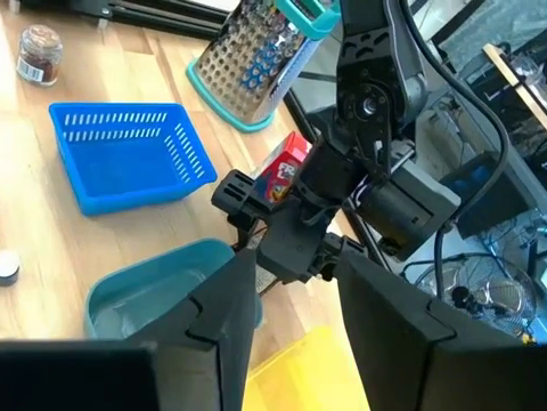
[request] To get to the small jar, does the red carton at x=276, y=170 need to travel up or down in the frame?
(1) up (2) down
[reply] 1
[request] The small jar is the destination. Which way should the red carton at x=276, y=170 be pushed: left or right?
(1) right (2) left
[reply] 2
